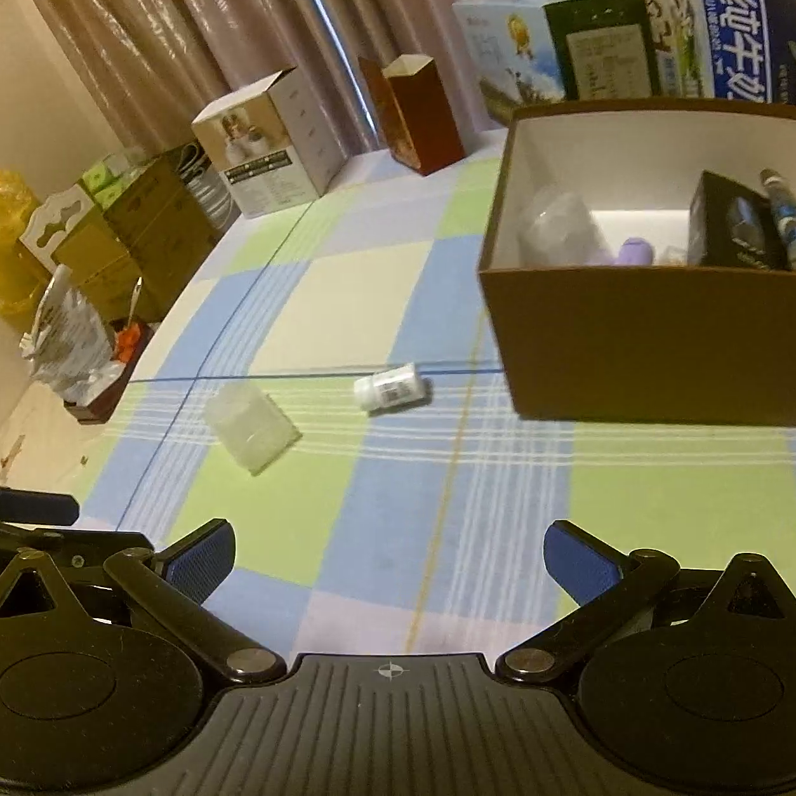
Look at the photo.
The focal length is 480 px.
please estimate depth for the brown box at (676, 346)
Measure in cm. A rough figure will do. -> 21 cm
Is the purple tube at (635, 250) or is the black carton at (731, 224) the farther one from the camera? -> the purple tube
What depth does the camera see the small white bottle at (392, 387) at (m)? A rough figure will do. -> 0.33 m
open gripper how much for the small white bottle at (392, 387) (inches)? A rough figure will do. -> 1 in
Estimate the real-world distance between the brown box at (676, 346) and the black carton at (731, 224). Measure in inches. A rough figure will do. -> 6 in
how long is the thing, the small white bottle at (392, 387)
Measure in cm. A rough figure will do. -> 5 cm
